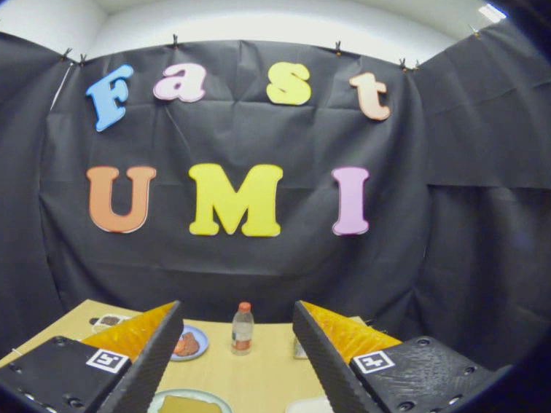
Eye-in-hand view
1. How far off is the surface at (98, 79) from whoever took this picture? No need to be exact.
about 28 in
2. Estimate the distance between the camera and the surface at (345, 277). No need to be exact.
about 38 in
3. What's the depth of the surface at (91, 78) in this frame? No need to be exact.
about 28 in
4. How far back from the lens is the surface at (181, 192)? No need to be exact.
about 34 in
